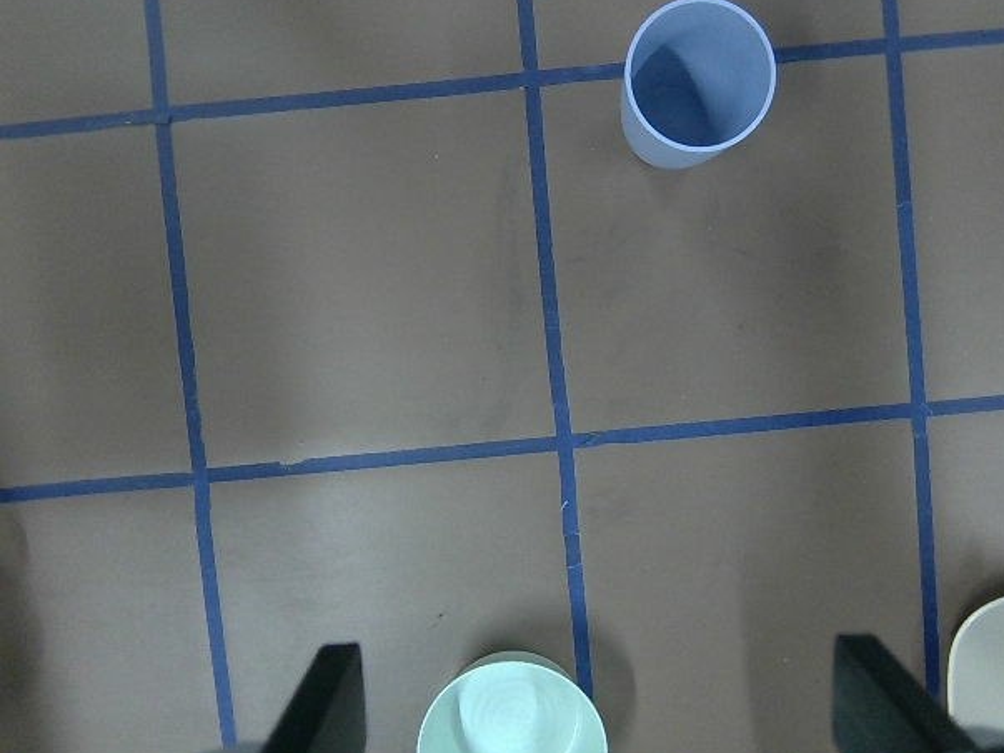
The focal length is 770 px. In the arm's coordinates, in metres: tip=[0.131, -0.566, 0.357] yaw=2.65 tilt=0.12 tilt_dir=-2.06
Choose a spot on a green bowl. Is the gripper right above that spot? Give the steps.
Green bowl: pixel (513, 725)
Where the gripper would land: (557, 470)
Error right in the image ≈ -0.033 m
Error up in the image ≈ -0.173 m
Image right, in the arm's axes = (cos(yaw), sin(yaw)) = (cos(2.65), sin(2.65)) = (-0.882, 0.472)
Image up, in the arm's axes = (-sin(yaw), cos(yaw)) = (-0.472, -0.882)
Move = error right × image right + error up × image up = -0.033 × (-0.882, 0.472) + (-0.173) × (-0.472, -0.882) = (0.111, 0.137) m
New position = tip + move = (0.131, -0.566) + (0.111, 0.137) = (0.242, -0.429) m
Distance to move = √(0.111² + 0.137²) = 0.176 m
Lined up (within 0.02 m)? 0.176 ≥ 0.02, so no
